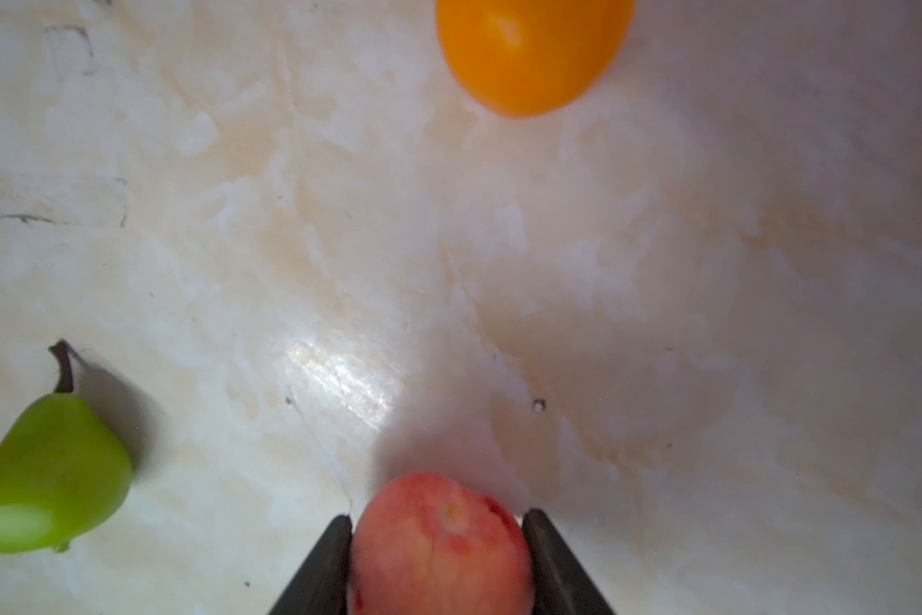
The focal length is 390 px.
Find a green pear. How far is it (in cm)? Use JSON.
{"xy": [46, 488], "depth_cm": 9.3}
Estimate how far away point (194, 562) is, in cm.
12.0
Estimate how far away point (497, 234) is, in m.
0.091
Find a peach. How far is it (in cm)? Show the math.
Location: (439, 558)
Edge pixels: (350, 574), (531, 574)
Span in the image = 531 - 350 = 181 px
True span: about 3.6 cm
Depth = focal length * true span / span in the image = 390 * 3.6 / 181 = 7.8 cm
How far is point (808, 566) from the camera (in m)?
0.094
